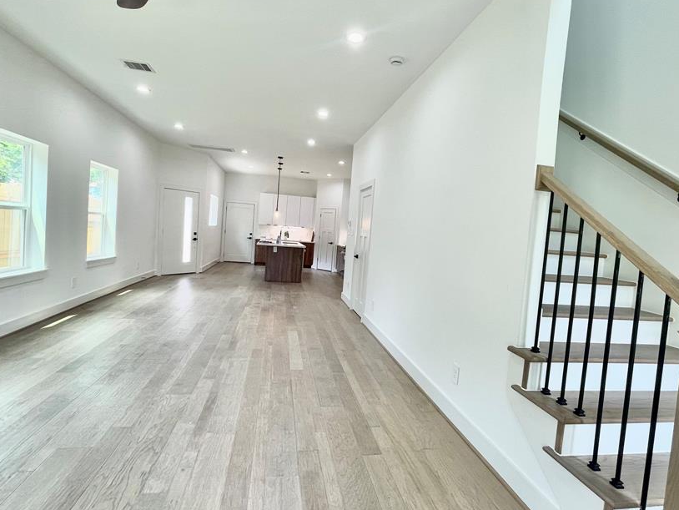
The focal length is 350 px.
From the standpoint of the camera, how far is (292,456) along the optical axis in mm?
1994

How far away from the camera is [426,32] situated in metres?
2.67

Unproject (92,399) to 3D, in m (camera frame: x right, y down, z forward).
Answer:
(-1.69, 0.98, 2.45)

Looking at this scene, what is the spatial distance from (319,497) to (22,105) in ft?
14.2

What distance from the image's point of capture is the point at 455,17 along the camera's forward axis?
8.09 ft

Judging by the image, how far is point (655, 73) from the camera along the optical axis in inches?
86.7

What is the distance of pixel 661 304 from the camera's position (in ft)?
7.31

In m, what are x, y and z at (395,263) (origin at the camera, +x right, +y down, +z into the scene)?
(0.61, 0.08, 3.80)

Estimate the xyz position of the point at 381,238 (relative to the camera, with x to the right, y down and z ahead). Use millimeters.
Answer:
(520, -212, 4353)

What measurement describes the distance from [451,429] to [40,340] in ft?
12.6

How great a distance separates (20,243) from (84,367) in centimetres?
186

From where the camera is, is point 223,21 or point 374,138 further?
point 374,138

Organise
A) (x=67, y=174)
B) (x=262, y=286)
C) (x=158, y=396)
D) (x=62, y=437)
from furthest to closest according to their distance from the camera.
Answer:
(x=262, y=286)
(x=67, y=174)
(x=158, y=396)
(x=62, y=437)

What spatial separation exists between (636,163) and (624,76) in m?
0.69

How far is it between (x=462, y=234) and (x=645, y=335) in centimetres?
116

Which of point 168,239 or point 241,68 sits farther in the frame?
point 168,239

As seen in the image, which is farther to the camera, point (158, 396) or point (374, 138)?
point (374, 138)

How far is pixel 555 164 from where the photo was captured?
299cm

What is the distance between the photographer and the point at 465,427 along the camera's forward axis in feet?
7.55

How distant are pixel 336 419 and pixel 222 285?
525 centimetres

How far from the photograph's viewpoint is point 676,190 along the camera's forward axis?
2.02 m

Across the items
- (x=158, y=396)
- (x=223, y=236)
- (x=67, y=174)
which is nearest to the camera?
(x=158, y=396)

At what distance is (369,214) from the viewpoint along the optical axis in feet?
16.5
